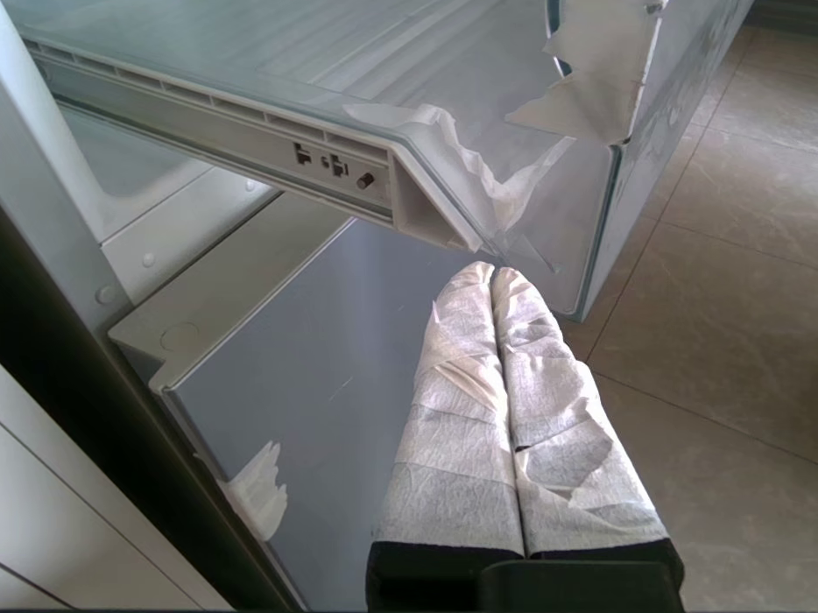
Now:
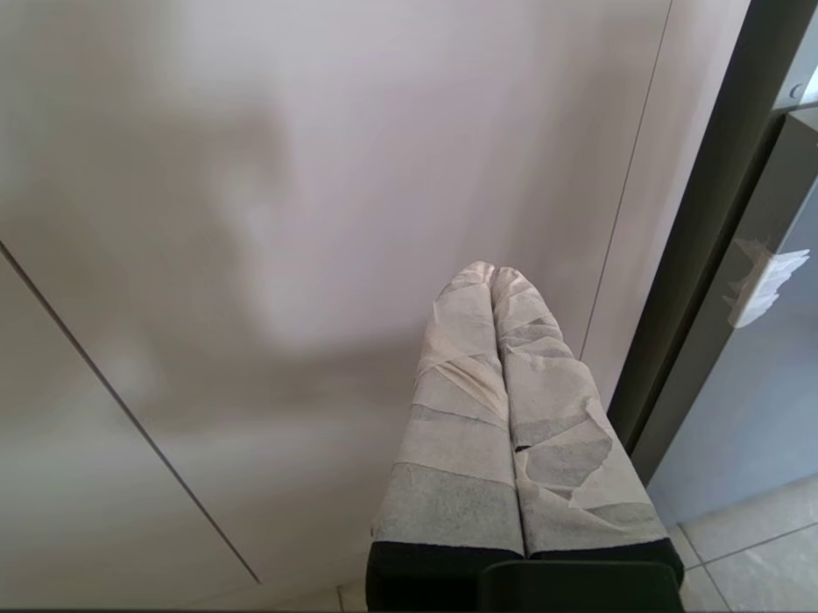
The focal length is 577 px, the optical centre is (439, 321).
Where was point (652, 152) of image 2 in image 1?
hidden
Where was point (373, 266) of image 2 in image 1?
hidden
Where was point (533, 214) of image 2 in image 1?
hidden
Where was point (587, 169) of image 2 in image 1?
hidden
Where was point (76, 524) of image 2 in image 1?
out of view
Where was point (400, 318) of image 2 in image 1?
hidden
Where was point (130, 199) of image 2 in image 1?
out of view
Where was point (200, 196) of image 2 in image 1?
out of view
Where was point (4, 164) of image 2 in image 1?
out of view
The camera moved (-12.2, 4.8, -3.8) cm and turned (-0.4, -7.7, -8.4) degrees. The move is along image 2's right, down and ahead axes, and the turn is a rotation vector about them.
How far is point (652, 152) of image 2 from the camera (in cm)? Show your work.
In image 1: hidden, so can't triangulate
Estimated depth ≈ 47.1 cm
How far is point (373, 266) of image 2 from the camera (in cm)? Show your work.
In image 1: hidden, so can't triangulate
Estimated depth ≈ 45.9 cm
